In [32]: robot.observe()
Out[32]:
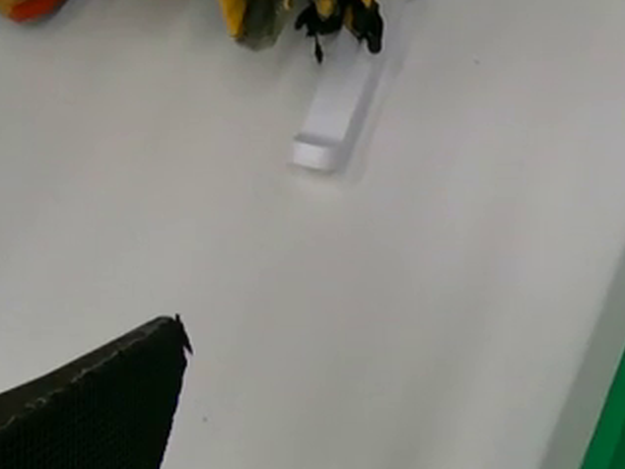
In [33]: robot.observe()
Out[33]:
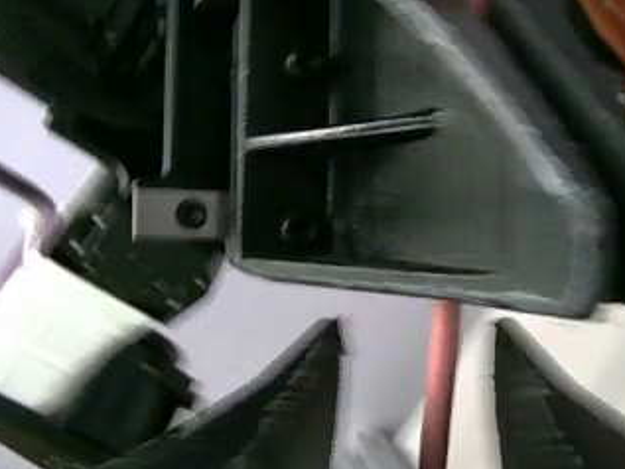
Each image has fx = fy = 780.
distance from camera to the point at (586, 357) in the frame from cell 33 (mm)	705
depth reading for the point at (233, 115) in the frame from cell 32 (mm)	528
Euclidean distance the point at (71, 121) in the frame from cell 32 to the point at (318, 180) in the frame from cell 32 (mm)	173
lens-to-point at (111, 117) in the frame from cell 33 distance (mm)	244
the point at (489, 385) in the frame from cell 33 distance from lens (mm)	808
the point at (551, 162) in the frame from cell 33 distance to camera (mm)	78
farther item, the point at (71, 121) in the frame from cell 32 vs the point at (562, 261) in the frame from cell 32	point at (71, 121) in the frame from cell 32
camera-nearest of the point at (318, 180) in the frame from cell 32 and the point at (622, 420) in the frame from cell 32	point at (622, 420) in the frame from cell 32
